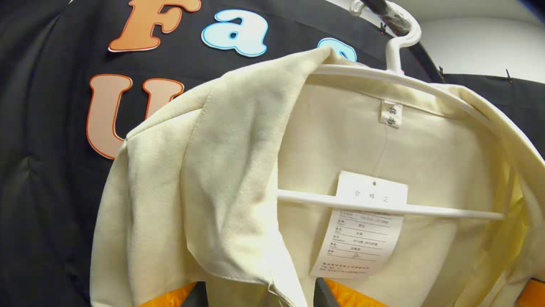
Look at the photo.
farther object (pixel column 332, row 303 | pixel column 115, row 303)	pixel column 115, row 303
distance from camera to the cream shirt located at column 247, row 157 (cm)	12.0
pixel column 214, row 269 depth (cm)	10.5
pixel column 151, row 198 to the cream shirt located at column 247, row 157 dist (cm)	6.7
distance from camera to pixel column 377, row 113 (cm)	15.6
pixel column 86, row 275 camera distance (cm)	58.9
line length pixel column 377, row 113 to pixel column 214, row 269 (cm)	15.9
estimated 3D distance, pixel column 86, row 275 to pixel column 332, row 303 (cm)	105.8
